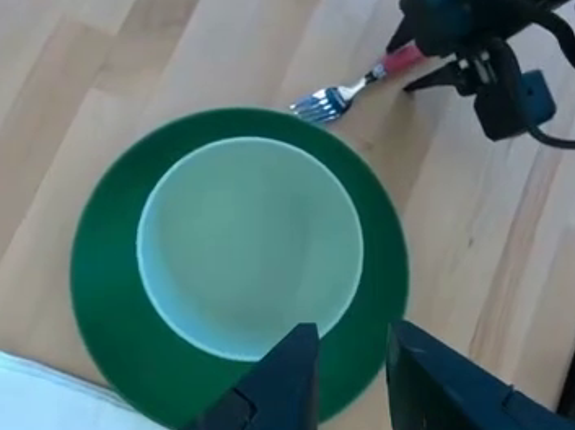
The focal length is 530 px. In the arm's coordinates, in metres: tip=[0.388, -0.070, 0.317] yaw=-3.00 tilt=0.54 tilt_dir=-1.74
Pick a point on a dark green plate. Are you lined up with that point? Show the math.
Dark green plate: at (168, 378)
Going straight down, the gripper lands at: (232, 347)
Error right in the picture ≈ -0.049 m
Error up in the picture ≈ -0.023 m
Picture right, in the arm's axes = (cos(yaw), sin(yaw)) = (cos(-3.00), sin(-3.00)) = (-0.990, -0.141)
Picture up, in the arm's axes = (-sin(yaw), cos(yaw)) = (0.141, -0.990)
Move = error right × picture right + error up × picture up = -0.049 × (-0.990, -0.141) + (-0.023) × (0.141, -0.990) = (0.045, 0.030) m
Target = tip + move = (0.388, -0.070) + (0.045, 0.030) = (0.433, -0.040) m
Length of the move = √(0.045² + 0.030²) = 0.054 m
Lined up (within 0.02 m)? 0.054 ≥ 0.02, so no
